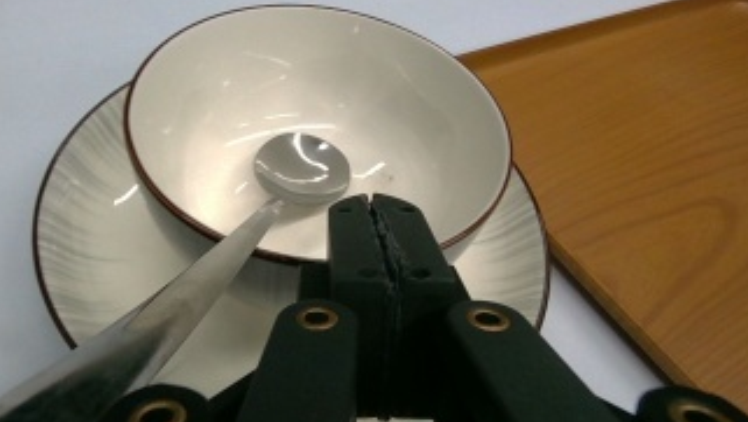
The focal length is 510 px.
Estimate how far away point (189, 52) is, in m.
0.167
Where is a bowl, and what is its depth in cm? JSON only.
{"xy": [273, 71], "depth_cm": 19.1}
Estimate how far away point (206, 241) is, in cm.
10.2
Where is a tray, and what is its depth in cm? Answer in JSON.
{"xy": [660, 96], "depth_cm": 31.5}
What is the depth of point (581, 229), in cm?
23.4
